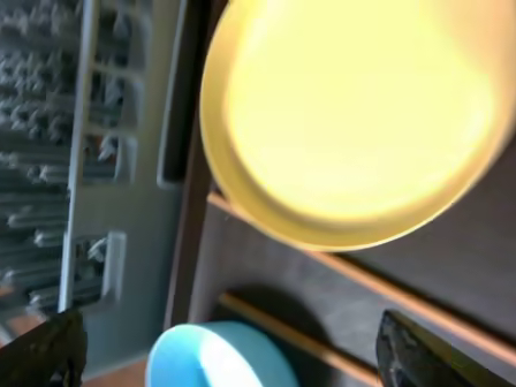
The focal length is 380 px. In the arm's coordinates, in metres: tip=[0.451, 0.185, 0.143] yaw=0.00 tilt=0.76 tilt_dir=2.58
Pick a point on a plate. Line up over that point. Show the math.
Plate: pixel (369, 104)
Spot straight below the gripper: (393, 257)
Offset right in the picture ≈ -0.015 m
Offset up in the picture ≈ 0.087 m
Picture right, in the arm's axes = (cos(yaw), sin(yaw)) = (cos(0.00), sin(0.00)) = (1.000, 0.000)
Picture up, in the arm's axes = (-sin(yaw), cos(yaw)) = (0.000, 1.000)
Move = offset right × picture right + offset up × picture up = -0.015 × (1.000, 0.000) + 0.087 × (0.000, 1.000) = (-0.015, 0.087) m
Target = tip + move = (0.451, 0.185) + (-0.015, 0.087) = (0.436, 0.272) m
Length of the move = √((-0.015)² + 0.087²) = 0.088 m
Lined up to begin with (within 0.02 m)? 0.088 ≥ 0.02, so no
